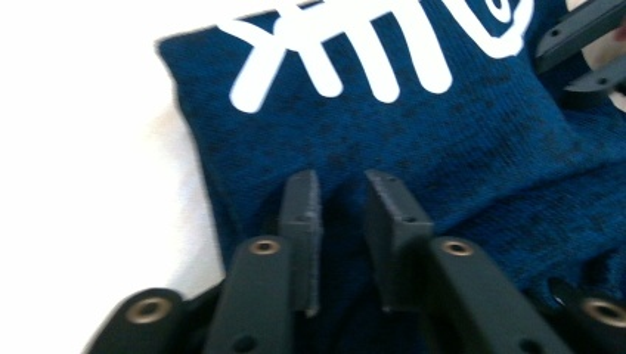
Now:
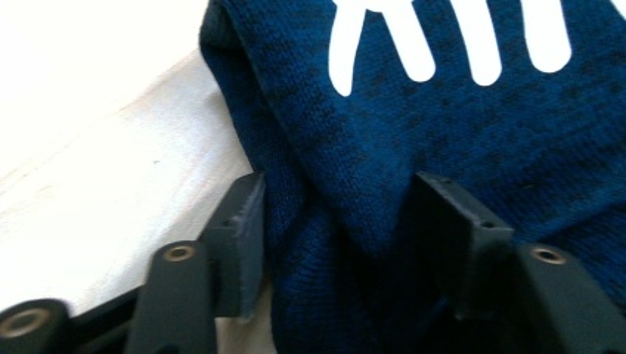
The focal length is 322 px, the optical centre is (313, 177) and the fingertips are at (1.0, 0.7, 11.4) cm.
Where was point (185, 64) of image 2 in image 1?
[165, 114]
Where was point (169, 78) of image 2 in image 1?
[154, 127]
